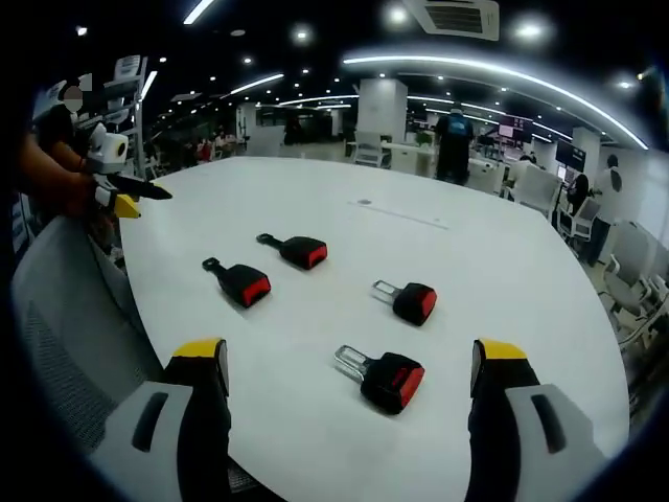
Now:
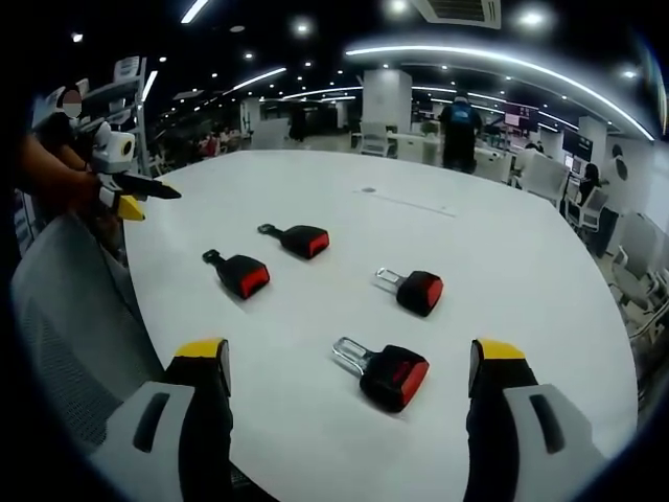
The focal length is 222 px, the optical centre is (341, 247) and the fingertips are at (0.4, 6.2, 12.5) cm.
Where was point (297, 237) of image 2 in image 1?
[296, 248]
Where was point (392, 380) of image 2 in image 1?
[391, 384]
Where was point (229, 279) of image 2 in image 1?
[230, 288]
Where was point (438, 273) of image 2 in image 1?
[432, 285]
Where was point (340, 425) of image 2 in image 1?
[341, 427]
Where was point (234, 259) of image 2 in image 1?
[235, 269]
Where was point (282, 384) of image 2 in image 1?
[285, 390]
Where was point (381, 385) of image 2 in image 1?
[381, 389]
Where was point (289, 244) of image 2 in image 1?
[288, 254]
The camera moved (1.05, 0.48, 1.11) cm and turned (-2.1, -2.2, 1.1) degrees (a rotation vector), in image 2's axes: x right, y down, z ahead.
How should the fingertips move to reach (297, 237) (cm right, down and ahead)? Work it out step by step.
In image 1: (296, 248)
Lens distortion: small
Corrected for the turn = (296, 248) rotated by (2.1, 2.2, -1.1) degrees = (305, 241)
Shift in x = 305 - 297 = 8 px, too small to triangulate
Depth ≈ 33.9 cm
Right of the camera ≈ -6.9 cm
Down from the camera ≈ -1.5 cm
Offset = (right, down, depth) - fingertips = (-6.9, -1.5, 33.9) - (0.4, 6.2, 12.5) = (-7.3, -7.7, 21.4) cm
Is that point where the fingertips would close? no
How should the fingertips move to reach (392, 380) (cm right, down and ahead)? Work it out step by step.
In image 1: (391, 384)
Lens distortion: too large to triangulate
Depth ≈ 14.7 cm
Right of the camera ≈ 4.0 cm
Down from the camera ≈ 10.3 cm
Offset = (right, down, depth) - fingertips = (4.0, 10.3, 14.7) - (0.4, 6.2, 12.5) = (3.6, 4.1, 2.2) cm
Is that point where the fingertips would close? no
